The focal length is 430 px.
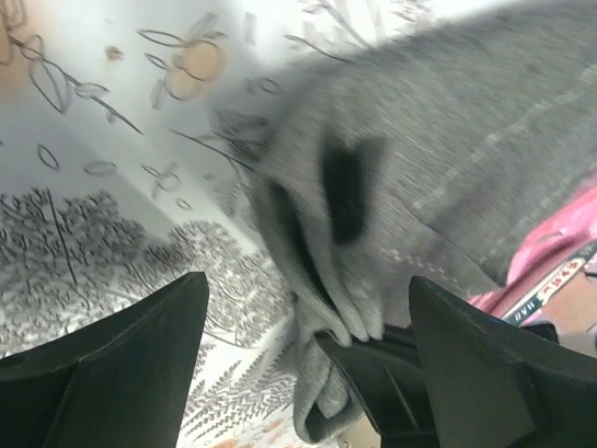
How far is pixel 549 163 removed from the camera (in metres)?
0.271

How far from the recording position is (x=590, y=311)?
62.4cm

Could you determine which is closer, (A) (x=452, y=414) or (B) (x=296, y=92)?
(A) (x=452, y=414)

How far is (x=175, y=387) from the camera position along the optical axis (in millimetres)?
118

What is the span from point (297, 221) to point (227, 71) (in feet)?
0.216

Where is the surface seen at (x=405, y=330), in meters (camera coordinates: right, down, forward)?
(0.057, 0.056, 0.225)

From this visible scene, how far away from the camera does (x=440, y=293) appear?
12.0 centimetres

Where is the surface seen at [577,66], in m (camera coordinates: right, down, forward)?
(0.131, -0.074, 0.196)

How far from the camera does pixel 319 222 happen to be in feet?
0.527

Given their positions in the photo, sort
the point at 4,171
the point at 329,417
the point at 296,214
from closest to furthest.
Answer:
the point at 4,171 < the point at 296,214 < the point at 329,417

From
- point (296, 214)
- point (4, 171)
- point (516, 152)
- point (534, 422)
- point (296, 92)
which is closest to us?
point (534, 422)

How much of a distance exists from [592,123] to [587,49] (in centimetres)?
8.8

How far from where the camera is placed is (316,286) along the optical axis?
7.04 inches

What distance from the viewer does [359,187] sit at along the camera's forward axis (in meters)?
0.165

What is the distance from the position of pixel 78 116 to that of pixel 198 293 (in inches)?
2.67

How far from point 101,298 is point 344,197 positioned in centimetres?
9.2

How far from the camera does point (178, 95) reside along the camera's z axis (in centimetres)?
10.8

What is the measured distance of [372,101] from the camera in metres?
0.144

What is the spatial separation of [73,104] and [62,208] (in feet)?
0.098

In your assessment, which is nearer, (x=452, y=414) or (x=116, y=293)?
(x=452, y=414)

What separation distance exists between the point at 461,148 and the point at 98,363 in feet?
0.550

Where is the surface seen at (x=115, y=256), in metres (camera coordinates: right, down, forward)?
(-0.056, 0.010, 0.133)

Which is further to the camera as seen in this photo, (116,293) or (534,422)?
(116,293)
